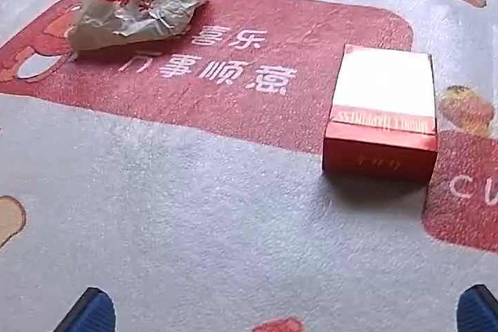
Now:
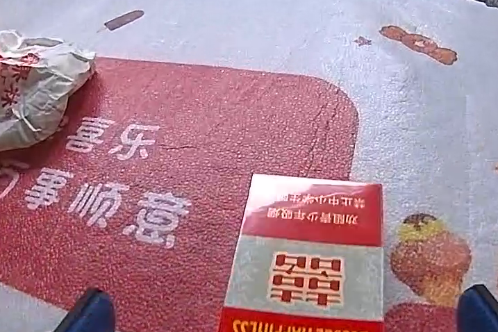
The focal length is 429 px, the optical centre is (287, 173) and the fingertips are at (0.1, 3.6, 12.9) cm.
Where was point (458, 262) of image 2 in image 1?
[486, 113]
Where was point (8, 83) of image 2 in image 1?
out of view
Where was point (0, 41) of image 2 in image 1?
out of view
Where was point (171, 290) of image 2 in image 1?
[284, 117]
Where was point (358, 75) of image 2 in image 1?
[413, 9]
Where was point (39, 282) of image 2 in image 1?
[178, 116]
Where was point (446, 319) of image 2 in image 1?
[478, 141]
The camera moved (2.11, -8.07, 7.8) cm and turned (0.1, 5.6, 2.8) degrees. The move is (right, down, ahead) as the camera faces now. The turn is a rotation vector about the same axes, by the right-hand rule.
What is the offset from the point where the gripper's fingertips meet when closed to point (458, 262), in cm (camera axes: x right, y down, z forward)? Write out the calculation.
In image 1: (486, 113)
Lens distortion: too large to triangulate
Estimated depth ≈ 17.4 cm
Right of the camera ≈ 7.5 cm
Down from the camera ≈ 3.9 cm
From the fingertips = (right, down, depth) - fingertips = (7.5, 3.9, 17.4) - (0.1, 3.6, 12.9) = (7.4, 0.3, 4.5) cm
Between the fingers? no
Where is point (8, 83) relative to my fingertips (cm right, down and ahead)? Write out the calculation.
In image 1: out of view, so can't triangulate
Estimated depth ≈ 22.0 cm
Right of the camera ≈ -17.3 cm
Down from the camera ≈ -5.6 cm
From the fingertips = (right, down, depth) - fingertips = (-17.3, -5.6, 22.0) - (0.1, 3.6, 12.9) = (-17.4, -9.2, 9.1) cm
Between the fingers? no
